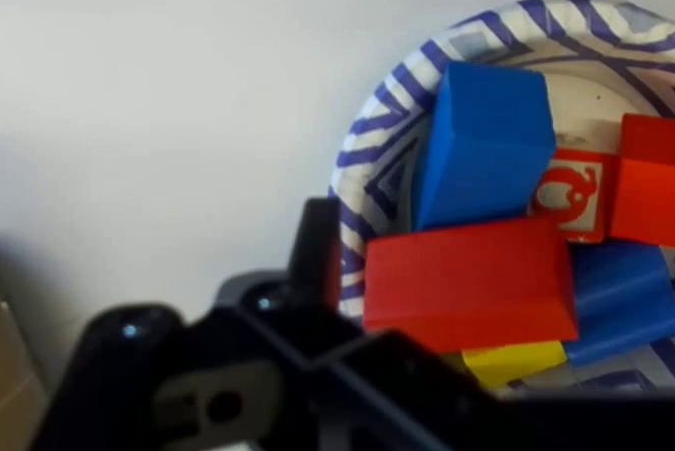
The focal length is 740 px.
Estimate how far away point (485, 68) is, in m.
0.222
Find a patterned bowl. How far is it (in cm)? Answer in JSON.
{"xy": [599, 45], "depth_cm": 23.4}
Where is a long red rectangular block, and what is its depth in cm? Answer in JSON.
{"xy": [465, 283], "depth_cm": 21.9}
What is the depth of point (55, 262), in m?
0.271
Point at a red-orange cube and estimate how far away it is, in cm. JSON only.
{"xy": [671, 156], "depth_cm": 22.9}
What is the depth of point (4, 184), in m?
0.265
